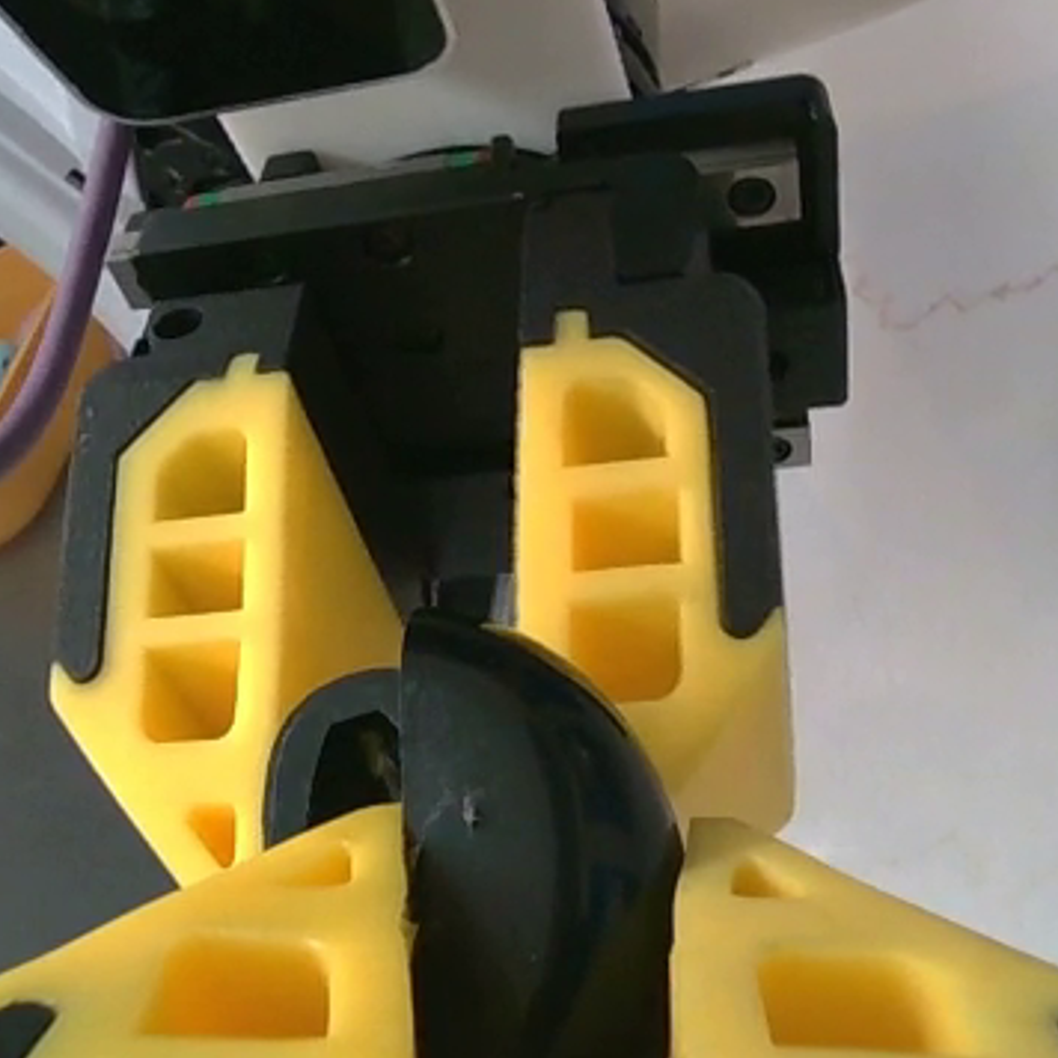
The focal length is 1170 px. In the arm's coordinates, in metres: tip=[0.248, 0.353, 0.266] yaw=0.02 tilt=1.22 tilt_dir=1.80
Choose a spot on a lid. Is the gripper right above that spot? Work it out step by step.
Lid: pixel (530, 896)
Where the gripper would land: (554, 881)
Gap right in the image ≈ 0.008 m, after correcting for the viewing angle (in raw pixels, the point is left of the landing spot)
Gap up in the image ≈ -0.008 m
Image right, in the arm's axes = (cos(yaw), sin(yaw)) = (cos(0.02), sin(0.02)) = (1.000, 0.020)
Image up, in the arm's axes = (-sin(yaw), cos(yaw)) = (-0.020, 1.000)
Move = gap right × image right + gap up × image up = 0.008 × (1.000, 0.020) + (-0.008) × (-0.020, 1.000) = (0.008, -0.008) m
Goal = tip + move = (0.248, 0.353) + (0.008, -0.008) = (0.256, 0.345) m
Distance to move = √(0.008² + (-0.008)²) = 0.011 m
Lined up (within 0.02 m)? 0.011 < 0.02, so yes
